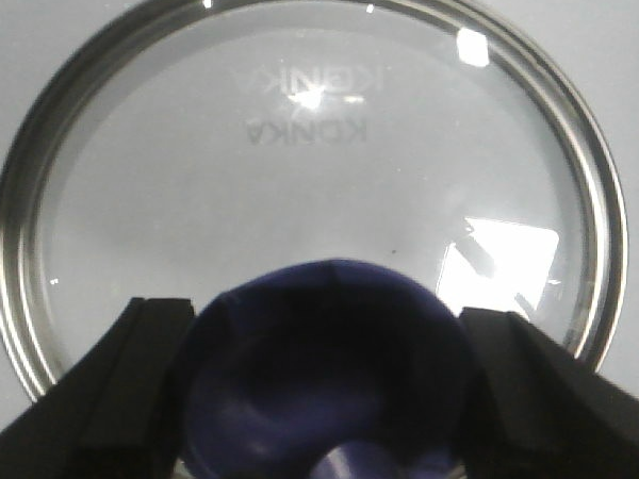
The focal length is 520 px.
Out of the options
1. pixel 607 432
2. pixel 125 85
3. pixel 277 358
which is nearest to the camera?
pixel 607 432

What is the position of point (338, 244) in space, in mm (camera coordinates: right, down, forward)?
(5, 1, 150)

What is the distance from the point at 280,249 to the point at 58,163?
0.207 feet

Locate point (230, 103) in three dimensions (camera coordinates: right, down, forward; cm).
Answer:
(-2.3, -3.6, 13.7)

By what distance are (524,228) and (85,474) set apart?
0.404 ft

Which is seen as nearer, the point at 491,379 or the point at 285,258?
the point at 491,379

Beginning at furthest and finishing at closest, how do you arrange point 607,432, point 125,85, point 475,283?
point 475,283 → point 125,85 → point 607,432

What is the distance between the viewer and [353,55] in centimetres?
13.4

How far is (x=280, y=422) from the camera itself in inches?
3.80

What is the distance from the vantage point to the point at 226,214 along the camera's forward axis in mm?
146

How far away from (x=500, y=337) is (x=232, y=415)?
0.052 m

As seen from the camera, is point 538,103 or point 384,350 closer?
point 384,350

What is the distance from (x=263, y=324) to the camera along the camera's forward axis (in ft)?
0.309

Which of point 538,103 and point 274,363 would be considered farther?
point 538,103

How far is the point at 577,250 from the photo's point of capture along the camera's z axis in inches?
6.02

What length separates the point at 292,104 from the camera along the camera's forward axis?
0.138 meters

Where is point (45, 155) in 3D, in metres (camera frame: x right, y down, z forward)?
(-0.072, -0.022, 0.138)

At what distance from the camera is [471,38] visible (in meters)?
0.133

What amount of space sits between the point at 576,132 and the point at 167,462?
12.4 cm

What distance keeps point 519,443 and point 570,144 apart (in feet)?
0.298

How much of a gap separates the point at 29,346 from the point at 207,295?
0.166ft

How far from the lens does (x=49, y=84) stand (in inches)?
5.24

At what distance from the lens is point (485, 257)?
0.153m
